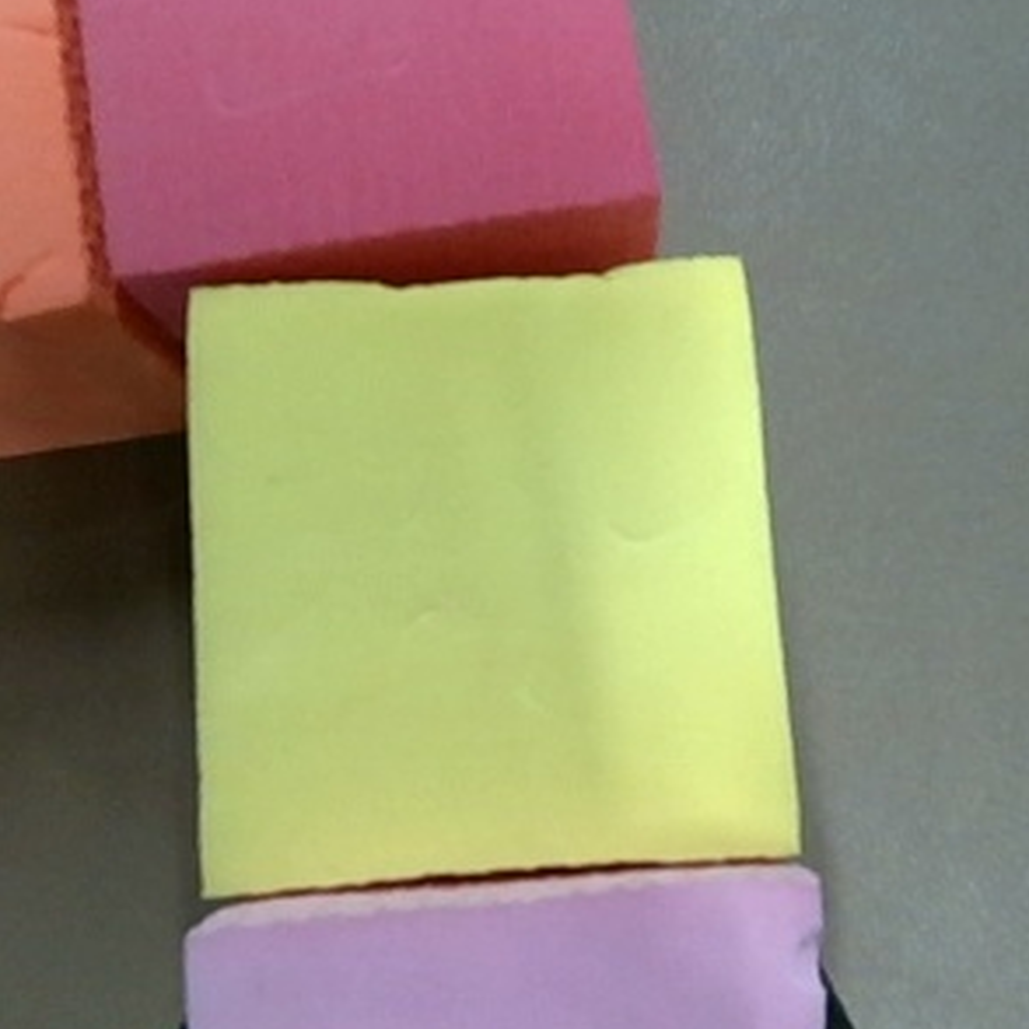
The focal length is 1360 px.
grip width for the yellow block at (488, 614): 2.3 in
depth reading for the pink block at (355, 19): 5.7 in
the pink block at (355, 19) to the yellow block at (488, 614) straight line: 2.6 in
